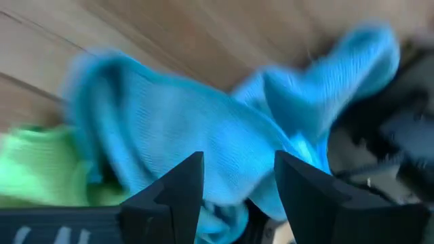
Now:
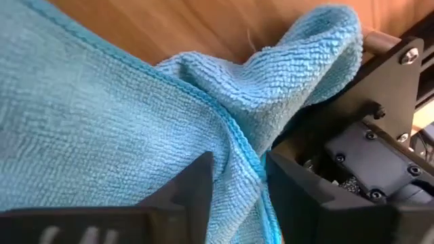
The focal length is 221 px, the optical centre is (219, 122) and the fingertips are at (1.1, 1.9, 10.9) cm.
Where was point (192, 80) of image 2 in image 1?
[271, 88]
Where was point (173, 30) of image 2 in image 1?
[251, 51]
